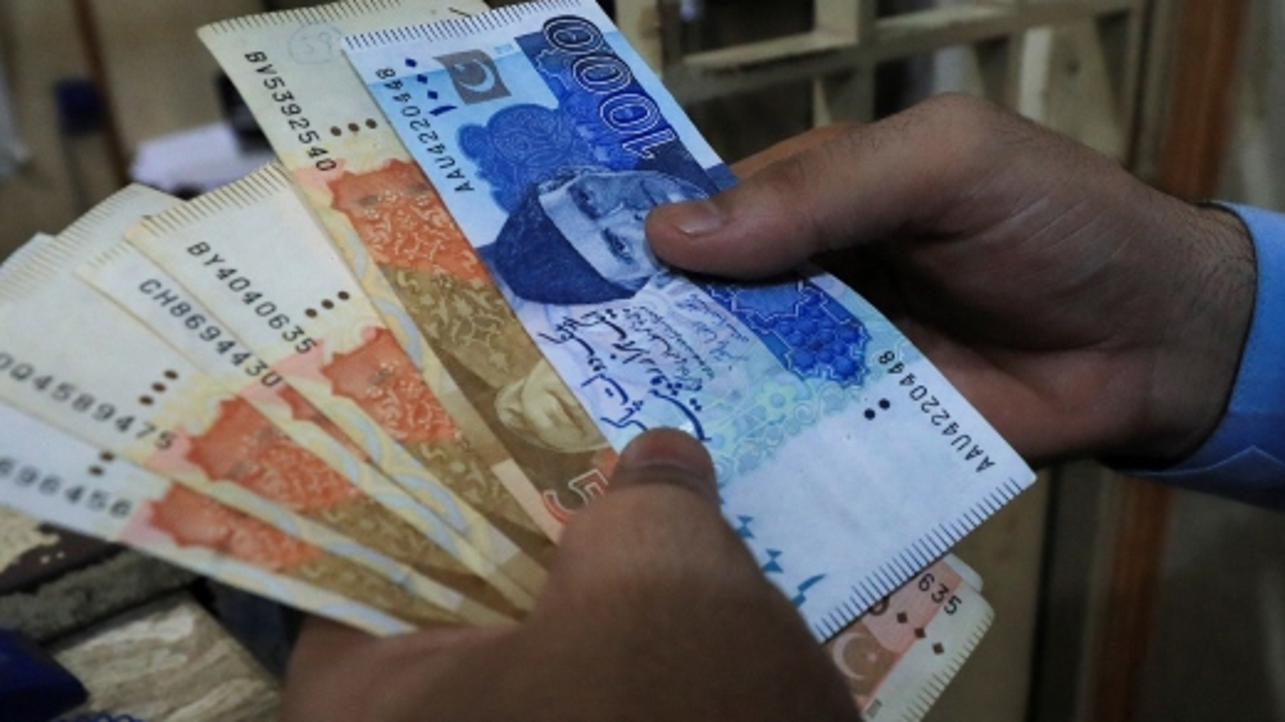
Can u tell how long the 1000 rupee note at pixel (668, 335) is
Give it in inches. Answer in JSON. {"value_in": 6}
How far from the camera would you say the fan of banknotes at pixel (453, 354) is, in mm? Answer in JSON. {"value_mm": 260}
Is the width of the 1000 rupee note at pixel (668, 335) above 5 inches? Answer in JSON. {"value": false}
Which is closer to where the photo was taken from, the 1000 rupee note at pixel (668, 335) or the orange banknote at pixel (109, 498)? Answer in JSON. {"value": "orange banknote"}
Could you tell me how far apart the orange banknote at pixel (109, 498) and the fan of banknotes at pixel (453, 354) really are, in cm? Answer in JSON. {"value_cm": 7}
